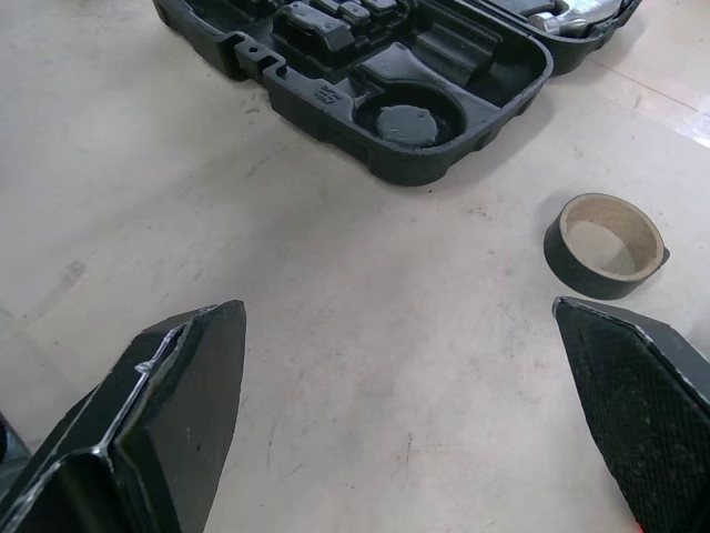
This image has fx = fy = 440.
- Report the depth value at pixel (x=303, y=164).
A: 24.5cm
B: 137.4cm
C: 43.6cm
D: 77.4cm
- A
- Is pixel (x=647, y=64) farther from the camera than pixel (x=536, y=77), or is it the other way around?
A: pixel (x=536, y=77)
B: pixel (x=647, y=64)
- B
- For this image, is pixel (x=98, y=339) less than 9cm away from the camera?
A: No
B: Yes
- A
- Quick sanity check: pixel (x=485, y=301) more than 9cm out from the camera?
A: Yes
B: No
- A
- Give the depth of pixel (x=66, y=192) relative to the camera.
A: 11.8cm
B: 22.9cm
- B
- Estimate how far from the lens pixel (x=51, y=191) is.
A: 11.1cm
B: 22.9cm
- B
- If I drew a straight line from pixel (x=536, y=77) to pixel (x=98, y=339), how long would it be?
A: 15.2cm
B: 93.4cm
C: 27.8cm
D: 51.0cm
- C
